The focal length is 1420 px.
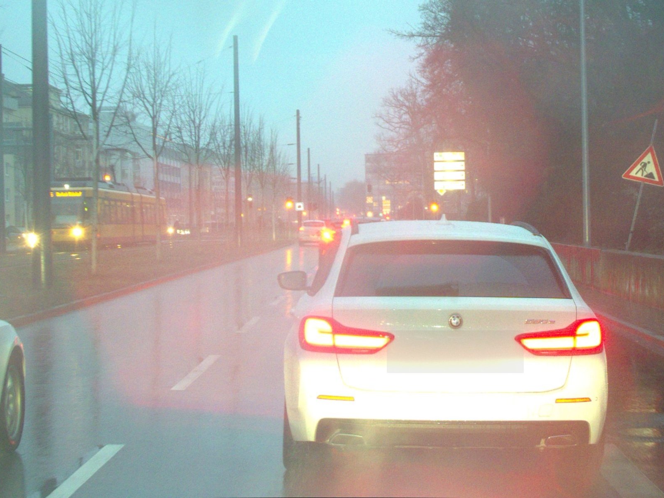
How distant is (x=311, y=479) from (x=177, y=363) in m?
0.88

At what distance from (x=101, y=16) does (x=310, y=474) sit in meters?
10.7

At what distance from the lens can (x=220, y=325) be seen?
282 inches

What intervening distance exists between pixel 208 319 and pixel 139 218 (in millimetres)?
10030

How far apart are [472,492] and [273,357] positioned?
119 centimetres

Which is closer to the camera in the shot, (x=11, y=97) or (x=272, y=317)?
(x=272, y=317)

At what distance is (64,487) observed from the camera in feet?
25.8

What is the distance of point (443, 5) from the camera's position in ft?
54.7

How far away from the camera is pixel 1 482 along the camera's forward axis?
796cm

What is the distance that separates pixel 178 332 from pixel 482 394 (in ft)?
5.08

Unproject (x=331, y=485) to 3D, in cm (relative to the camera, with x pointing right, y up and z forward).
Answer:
(0, -115, 697)

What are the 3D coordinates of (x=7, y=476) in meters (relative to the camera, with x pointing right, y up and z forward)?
(-1.85, -1.29, 8.12)

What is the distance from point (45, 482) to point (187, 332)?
5.27ft

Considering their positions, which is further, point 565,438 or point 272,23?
point 272,23

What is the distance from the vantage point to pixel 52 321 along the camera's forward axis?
2022cm

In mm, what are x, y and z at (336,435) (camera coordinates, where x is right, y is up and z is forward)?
(23, -920, 7078)

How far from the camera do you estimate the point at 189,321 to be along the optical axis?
7161mm

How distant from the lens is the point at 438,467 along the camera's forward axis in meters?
7.07

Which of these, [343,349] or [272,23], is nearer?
[343,349]

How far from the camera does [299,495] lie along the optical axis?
23.2 ft

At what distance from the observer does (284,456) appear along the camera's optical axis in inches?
277
